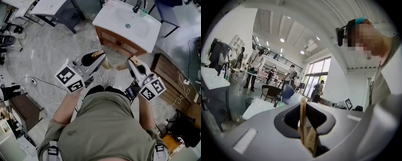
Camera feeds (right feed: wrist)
> What's the depth to pixel (337,87)? I need it in m.
about 2.21 metres
> How far would I have to move to get from pixel (303,50) to pixel (337,87) in a straight line? I need it in m.
about 5.72 metres
> How far away from the viewer does pixel (303,50) sit? I need it in m.
about 5.57 metres
> Need to know if pixel (300,66) is further from the camera than pixel (304,93).
yes
> What is the direct line distance between pixel (296,54) and pixel (300,66)? I need it in m.
about 1.67 metres
